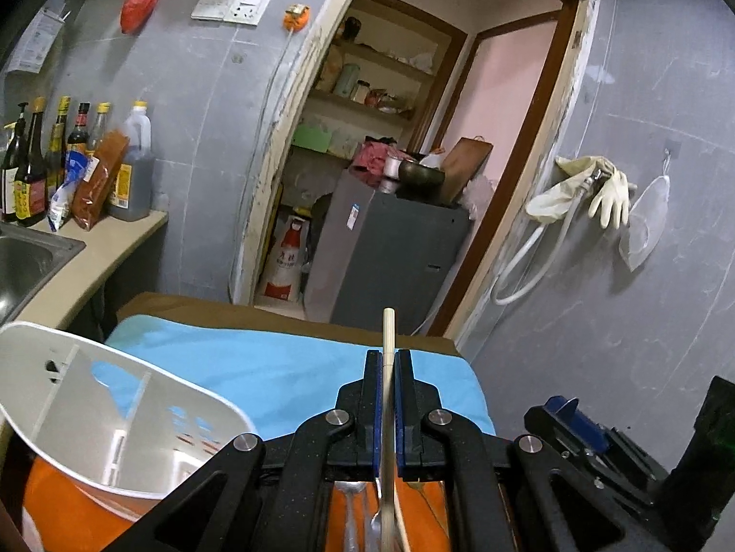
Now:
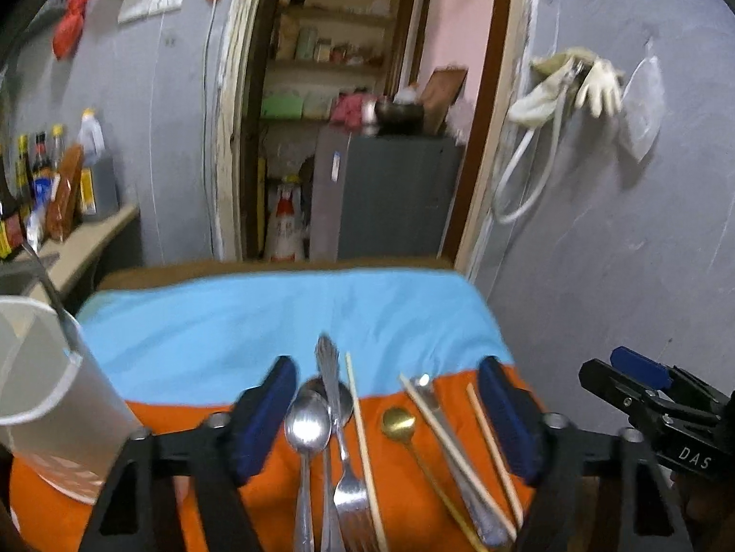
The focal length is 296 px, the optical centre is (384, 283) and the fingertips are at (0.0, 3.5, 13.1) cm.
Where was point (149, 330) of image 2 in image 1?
[205, 371]
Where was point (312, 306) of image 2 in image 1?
[349, 374]
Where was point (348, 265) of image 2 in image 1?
[378, 338]
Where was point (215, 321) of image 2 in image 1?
[265, 375]
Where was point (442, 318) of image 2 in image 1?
[447, 396]
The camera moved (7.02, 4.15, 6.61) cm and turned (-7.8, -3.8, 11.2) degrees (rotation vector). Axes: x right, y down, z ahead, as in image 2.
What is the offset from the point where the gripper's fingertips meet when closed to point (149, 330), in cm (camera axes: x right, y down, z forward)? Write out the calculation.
Match in image 1: (205, 371)
Lens distortion: too large to triangulate
Estimated depth ≈ 20.6 cm
Right of the camera ≈ -21.7 cm
Down from the camera ≈ 4.3 cm
From the fingertips = (right, down, depth) − fingertips = (-21.7, 4.3, 20.6) − (0.0, 3.5, 13.1) = (-21.7, 0.8, 7.5) cm
Between the fingers? no
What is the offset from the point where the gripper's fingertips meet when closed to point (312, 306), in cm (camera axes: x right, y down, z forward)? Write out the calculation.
Match in image 1: (349, 374)
Lens distortion: small
Without the rotation = (349, 374) rotated by (7.8, 3.8, -11.2) degrees = (383, 334)
Parallax in x = 383 − 312 = 71 px
Pixels from centre = 383 − 384 = -1 px
Depth = (focal length × move right − pixels from centre × move ahead) / parallax = (296 × 7.02 − (-1) × 6.61) / 71 = (2077.92 − (-6.61)) / 71 = 2084.53 / 71 = 29.4 cm
Right of the camera ≈ -7.4 cm
Down from the camera ≈ 2.3 cm
From the fingertips = (right, down, depth) − fingertips = (-7.4, 2.3, 29.4) − (0.0, 3.5, 13.1) = (-7.4, -1.2, 16.3) cm
Between the fingers? no
